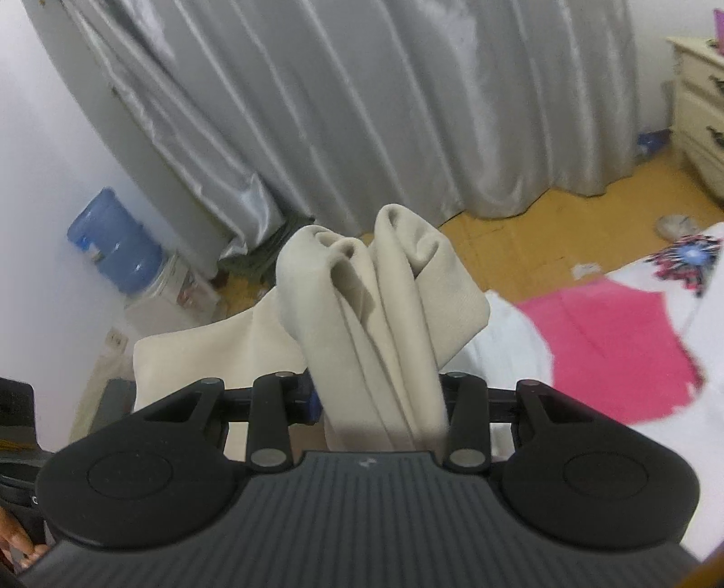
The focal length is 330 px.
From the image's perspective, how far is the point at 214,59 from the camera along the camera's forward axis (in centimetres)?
70.4

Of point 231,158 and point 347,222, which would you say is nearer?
point 231,158

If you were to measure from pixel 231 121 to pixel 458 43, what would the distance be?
0.70 meters

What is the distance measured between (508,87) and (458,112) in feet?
0.66

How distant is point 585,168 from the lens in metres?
1.01

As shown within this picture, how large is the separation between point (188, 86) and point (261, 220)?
1.568 ft

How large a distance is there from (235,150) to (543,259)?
1017 millimetres

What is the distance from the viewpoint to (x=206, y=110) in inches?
30.92

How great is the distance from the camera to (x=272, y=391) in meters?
0.08

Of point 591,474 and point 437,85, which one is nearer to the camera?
point 591,474

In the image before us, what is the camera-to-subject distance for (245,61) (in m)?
0.77

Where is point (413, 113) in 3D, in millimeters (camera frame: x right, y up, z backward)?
(150, 524, -960)

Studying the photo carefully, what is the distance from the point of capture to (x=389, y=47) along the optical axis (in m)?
0.81

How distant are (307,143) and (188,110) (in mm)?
392

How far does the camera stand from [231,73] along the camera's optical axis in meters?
0.76

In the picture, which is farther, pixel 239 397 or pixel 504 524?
pixel 239 397

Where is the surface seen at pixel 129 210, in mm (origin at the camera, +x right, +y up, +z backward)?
(-877, 259, -1007)

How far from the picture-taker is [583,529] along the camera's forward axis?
33 mm

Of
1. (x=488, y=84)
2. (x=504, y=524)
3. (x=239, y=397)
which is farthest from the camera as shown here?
(x=488, y=84)

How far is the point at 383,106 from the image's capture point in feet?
3.03

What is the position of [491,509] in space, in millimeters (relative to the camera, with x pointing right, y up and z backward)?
(20, -37, -42)

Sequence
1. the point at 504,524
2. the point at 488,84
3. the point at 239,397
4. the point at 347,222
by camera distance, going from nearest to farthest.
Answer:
the point at 504,524
the point at 239,397
the point at 488,84
the point at 347,222

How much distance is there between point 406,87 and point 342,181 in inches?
15.50
